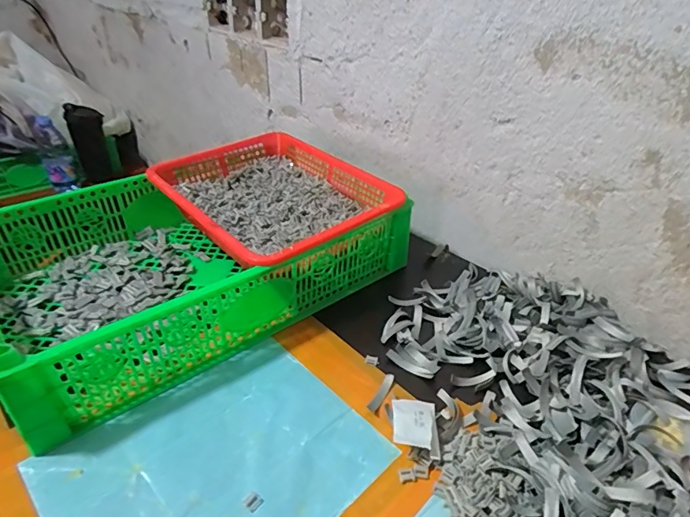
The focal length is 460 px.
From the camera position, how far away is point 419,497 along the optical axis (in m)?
0.370

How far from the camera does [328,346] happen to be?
1.684 ft

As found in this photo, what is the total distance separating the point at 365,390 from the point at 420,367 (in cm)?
6.6

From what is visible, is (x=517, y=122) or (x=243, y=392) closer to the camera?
(x=243, y=392)

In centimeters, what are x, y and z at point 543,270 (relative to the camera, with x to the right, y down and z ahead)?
(25.5, 1.5, 58.7)

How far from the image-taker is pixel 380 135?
0.715 metres

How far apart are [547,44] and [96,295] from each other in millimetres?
569

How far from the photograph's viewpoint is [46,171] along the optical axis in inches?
46.82

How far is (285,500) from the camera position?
1.199 ft

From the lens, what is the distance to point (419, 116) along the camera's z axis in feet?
2.131

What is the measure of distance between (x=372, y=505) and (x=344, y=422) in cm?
8.3

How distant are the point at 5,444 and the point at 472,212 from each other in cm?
57.1

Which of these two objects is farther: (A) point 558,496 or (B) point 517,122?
(B) point 517,122

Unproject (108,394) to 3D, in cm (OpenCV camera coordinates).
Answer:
(-21.8, 12.6, 42.7)

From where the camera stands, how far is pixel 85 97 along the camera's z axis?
1326 millimetres

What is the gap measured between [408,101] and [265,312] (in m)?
0.359

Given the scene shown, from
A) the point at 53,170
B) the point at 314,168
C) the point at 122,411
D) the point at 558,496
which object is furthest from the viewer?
the point at 53,170

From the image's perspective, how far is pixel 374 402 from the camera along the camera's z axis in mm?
445

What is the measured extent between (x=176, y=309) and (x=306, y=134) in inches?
19.67

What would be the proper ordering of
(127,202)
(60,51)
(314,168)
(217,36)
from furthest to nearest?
(60,51) → (217,36) → (314,168) → (127,202)

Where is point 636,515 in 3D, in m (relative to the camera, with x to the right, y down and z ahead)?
(0.215, 0.190, 0.328)

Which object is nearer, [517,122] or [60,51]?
[517,122]

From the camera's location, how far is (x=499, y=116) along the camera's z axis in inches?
21.94
